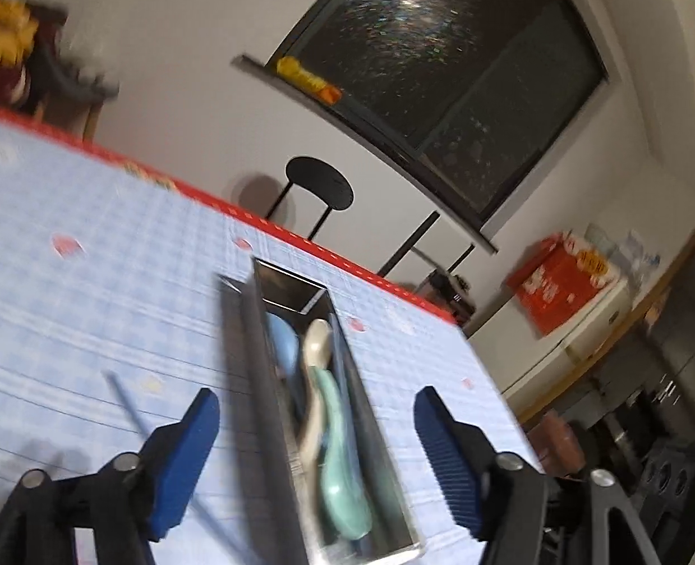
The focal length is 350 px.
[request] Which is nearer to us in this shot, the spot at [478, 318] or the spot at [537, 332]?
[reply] spot at [537, 332]
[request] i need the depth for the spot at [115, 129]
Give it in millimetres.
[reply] 874
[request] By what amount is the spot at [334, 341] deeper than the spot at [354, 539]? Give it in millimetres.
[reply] 141
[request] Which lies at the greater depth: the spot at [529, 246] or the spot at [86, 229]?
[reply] spot at [529, 246]
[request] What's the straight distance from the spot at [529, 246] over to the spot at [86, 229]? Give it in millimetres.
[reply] 2126
